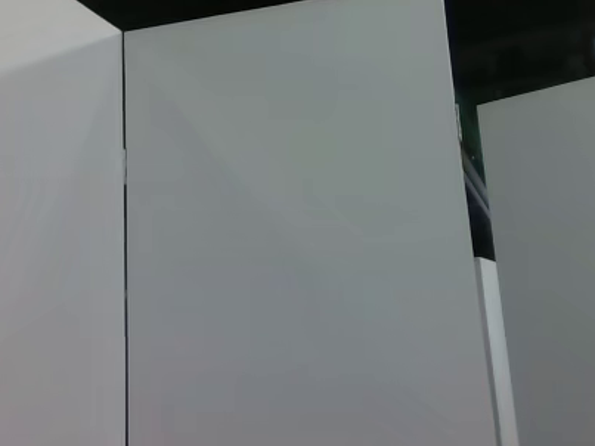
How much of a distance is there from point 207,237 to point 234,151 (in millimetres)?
102

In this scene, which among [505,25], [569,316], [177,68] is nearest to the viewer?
[177,68]

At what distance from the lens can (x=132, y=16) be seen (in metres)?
3.646

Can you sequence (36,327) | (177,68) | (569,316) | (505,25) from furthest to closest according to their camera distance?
(505,25) → (569,316) → (177,68) → (36,327)

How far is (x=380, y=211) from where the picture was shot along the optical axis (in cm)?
94.4

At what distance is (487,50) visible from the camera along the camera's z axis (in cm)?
494.1

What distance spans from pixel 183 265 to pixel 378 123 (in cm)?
26.2

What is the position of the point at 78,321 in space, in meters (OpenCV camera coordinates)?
(-0.218, 0.098, 0.899)

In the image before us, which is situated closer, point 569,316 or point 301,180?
point 301,180

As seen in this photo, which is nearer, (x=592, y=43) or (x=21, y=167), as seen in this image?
(x=21, y=167)

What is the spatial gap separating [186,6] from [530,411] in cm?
289.8

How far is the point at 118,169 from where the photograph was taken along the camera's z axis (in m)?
1.020

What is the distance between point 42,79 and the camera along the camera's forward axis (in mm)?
910

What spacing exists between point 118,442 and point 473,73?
4503 millimetres

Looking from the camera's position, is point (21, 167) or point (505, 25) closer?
point (21, 167)

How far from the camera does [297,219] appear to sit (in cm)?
96.3

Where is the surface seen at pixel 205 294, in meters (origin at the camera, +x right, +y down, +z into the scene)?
(-0.098, 0.077, 0.963)

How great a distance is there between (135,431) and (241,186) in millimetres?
281

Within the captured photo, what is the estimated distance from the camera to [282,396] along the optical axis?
0.917 meters

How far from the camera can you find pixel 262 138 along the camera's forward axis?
0.999m

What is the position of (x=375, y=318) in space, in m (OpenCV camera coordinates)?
(0.078, 0.096, 0.916)

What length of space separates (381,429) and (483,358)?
0.120 meters

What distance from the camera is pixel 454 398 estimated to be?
88.1 cm
